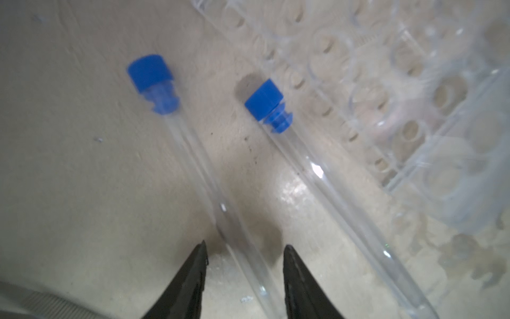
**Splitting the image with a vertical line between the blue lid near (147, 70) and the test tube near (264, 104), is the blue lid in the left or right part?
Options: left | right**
left

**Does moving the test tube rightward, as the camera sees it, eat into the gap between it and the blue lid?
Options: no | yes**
no

